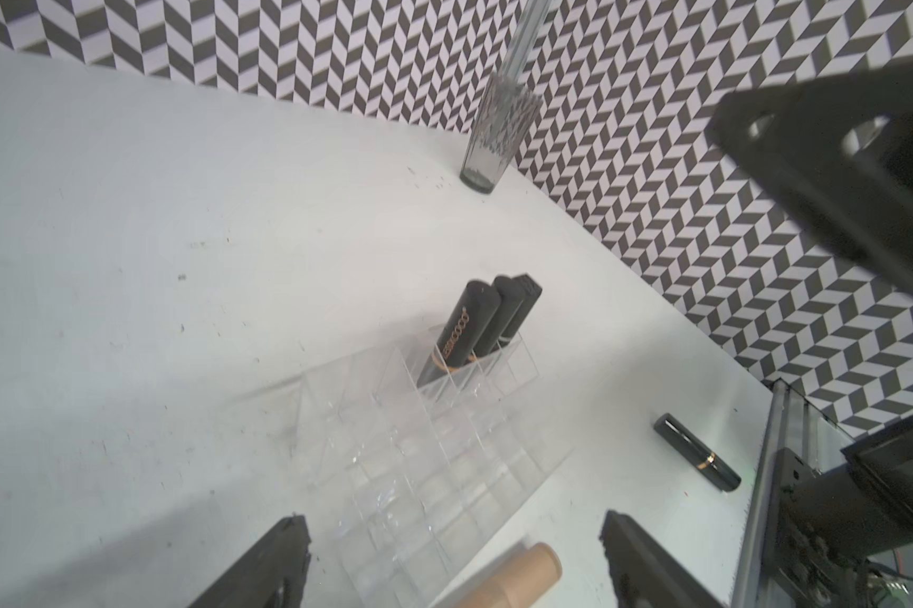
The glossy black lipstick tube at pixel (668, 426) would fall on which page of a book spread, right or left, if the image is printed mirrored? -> Left
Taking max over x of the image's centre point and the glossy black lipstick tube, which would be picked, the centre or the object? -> The object
